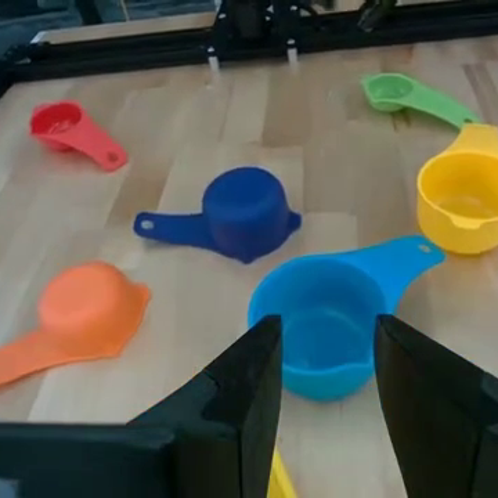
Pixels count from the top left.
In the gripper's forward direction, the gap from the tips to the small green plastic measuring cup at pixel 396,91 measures 42 cm.
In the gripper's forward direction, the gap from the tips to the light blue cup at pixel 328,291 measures 19 cm.
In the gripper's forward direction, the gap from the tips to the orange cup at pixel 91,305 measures 19 cm.
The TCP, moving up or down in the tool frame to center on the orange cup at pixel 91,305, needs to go 9 cm down.
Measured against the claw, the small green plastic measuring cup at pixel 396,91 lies right.
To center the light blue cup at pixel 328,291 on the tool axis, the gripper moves 2 cm right and 7 cm down.
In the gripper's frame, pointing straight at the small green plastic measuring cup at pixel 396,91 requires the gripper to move up.
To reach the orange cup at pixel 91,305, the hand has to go left.
